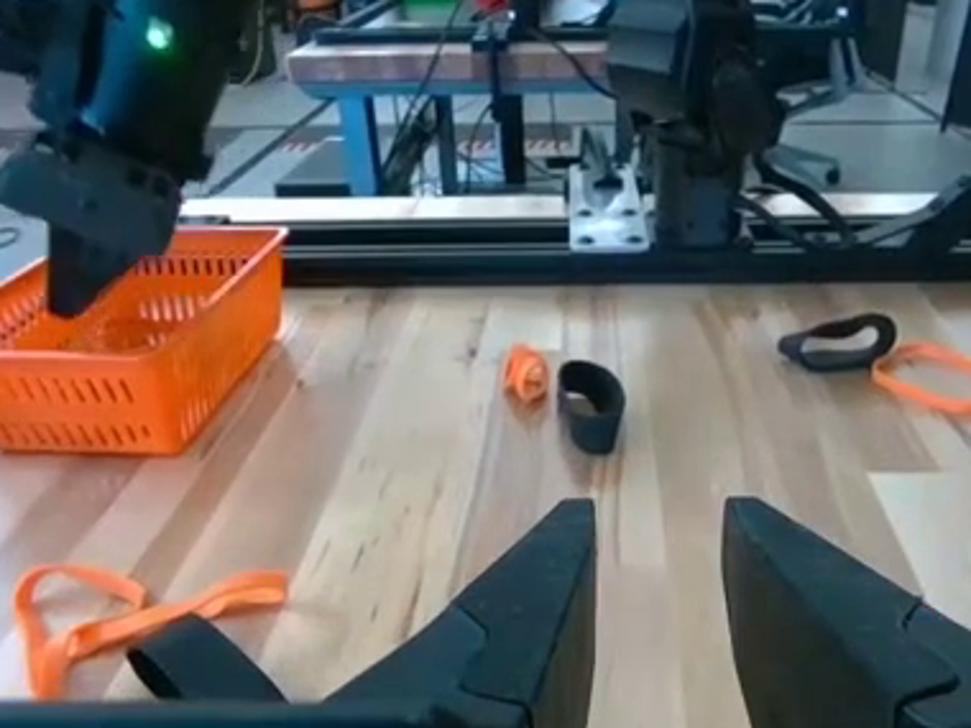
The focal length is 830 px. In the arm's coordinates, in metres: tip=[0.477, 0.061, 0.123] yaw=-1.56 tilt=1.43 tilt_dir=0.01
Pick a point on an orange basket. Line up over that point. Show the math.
Orange basket: at (108, 379)
Where the gripper would land: below the image
Error right in the image ≈ -0.209 m
Error up in the image ≈ 0.209 m
Image right, in the arm's axes = (cos(yaw), sin(yaw)) = (cos(-1.56), sin(-1.56)) = (0.011, -1.000)
Image up, in the arm's axes = (-sin(yaw), cos(yaw)) = (1.000, 0.011)
Move = error right × image right + error up × image up = -0.209 × (0.011, -1.000) + 0.209 × (1.000, 0.011) = (0.207, 0.211) m
Target = tip + move = (0.477, 0.061) + (0.207, 0.211) = (0.684, 0.272) m
Distance to move = √(0.207² + 0.211²) = 0.296 m
Lined up before moving (within 0.02 m)? 0.296 ≥ 0.02, so no
